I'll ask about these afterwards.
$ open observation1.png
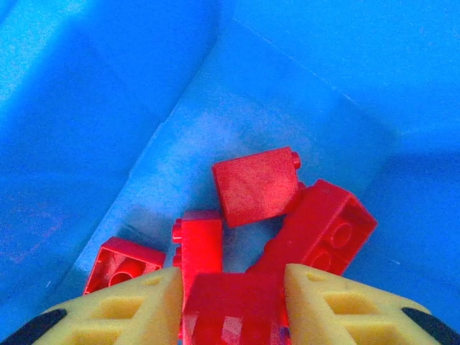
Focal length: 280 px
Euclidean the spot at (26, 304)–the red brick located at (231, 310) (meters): 0.096
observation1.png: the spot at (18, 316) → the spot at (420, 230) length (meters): 0.180
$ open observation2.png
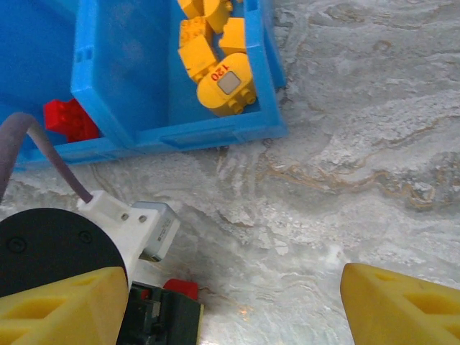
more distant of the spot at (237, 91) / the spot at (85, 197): spot at (237, 91)
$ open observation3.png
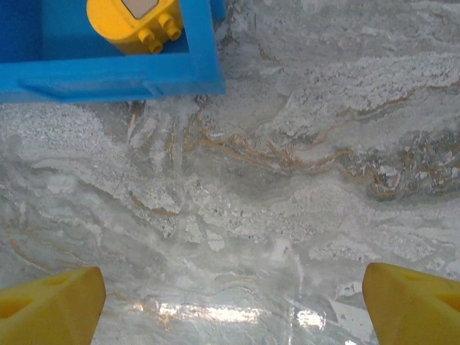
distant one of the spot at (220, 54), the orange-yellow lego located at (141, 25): spot at (220, 54)
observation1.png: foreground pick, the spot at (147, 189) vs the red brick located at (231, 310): red brick located at (231, 310)
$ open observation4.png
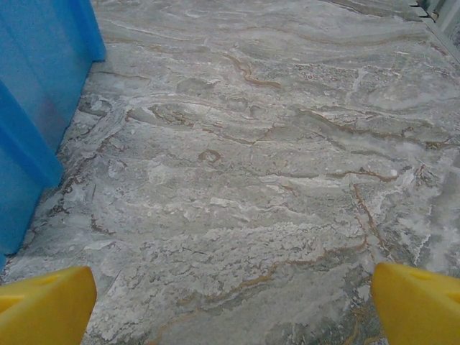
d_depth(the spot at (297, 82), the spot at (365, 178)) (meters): 0.058
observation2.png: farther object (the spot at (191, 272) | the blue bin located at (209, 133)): spot at (191, 272)
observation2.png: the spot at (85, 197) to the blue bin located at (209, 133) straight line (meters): 0.111
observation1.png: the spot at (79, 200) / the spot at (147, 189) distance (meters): 0.050
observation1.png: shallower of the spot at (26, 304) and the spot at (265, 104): spot at (26, 304)
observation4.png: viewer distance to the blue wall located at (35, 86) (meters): 0.163
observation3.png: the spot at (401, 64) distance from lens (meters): 0.188
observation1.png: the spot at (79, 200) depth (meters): 0.111
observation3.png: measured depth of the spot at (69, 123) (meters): 0.210
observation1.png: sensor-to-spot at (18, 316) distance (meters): 0.121
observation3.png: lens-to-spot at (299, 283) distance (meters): 0.196
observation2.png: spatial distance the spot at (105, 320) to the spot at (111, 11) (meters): 0.268
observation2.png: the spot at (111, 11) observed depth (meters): 0.254
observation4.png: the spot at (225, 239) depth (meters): 0.157
